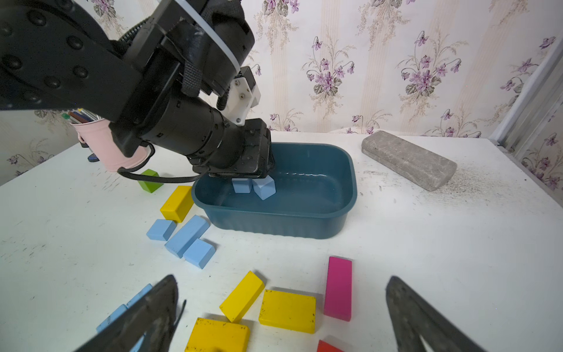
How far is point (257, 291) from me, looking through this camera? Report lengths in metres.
0.238

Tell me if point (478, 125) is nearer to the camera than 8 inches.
No

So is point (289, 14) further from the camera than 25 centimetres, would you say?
Yes

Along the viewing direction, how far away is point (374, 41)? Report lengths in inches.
17.5

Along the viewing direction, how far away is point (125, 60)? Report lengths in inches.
5.4

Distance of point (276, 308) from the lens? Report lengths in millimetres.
221

